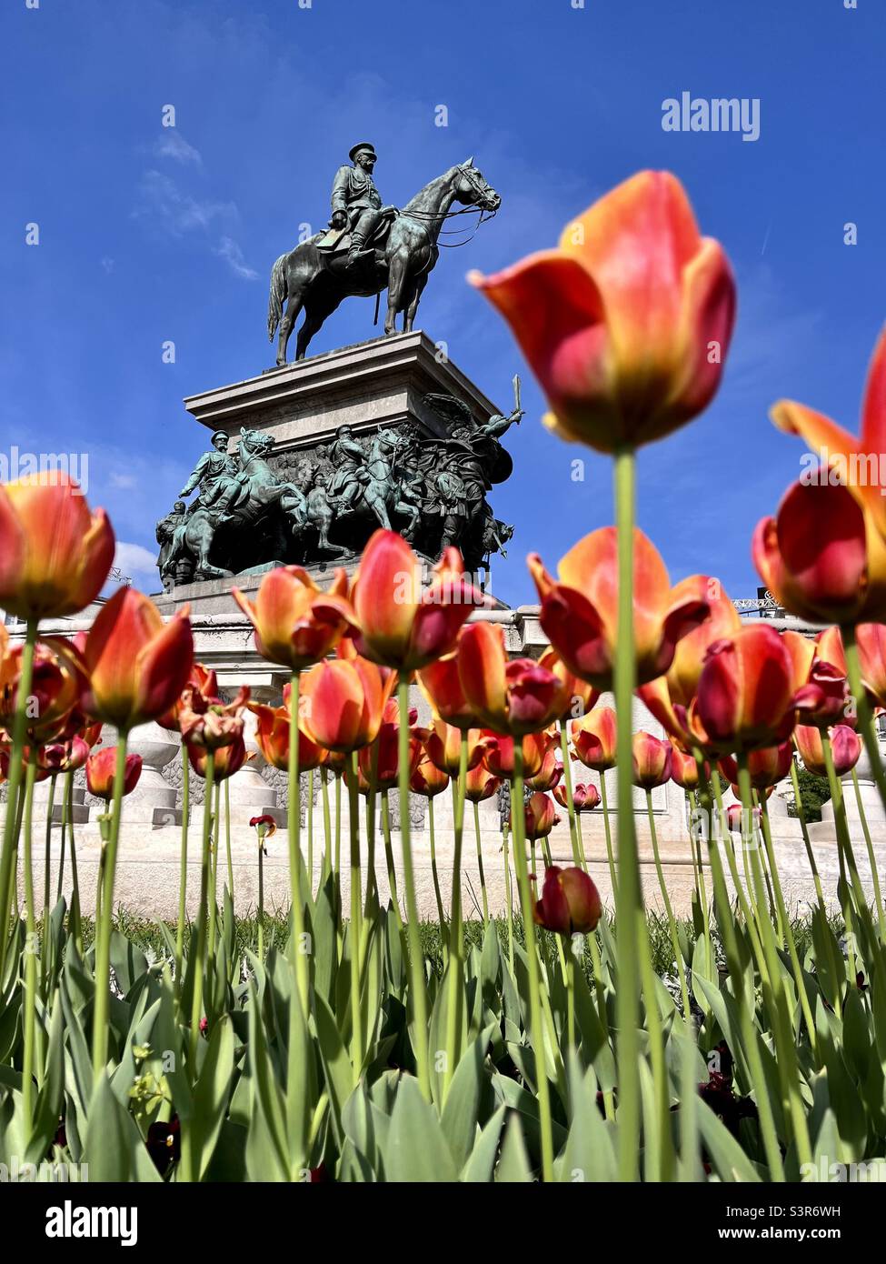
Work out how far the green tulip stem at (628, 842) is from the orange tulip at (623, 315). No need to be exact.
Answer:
132mm.
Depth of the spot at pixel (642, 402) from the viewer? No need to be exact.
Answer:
285mm.
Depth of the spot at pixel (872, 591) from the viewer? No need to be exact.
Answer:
297mm.
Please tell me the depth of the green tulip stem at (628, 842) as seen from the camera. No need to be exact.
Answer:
281mm.
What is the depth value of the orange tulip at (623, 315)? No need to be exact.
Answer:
285mm.
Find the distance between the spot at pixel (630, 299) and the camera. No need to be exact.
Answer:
285mm.
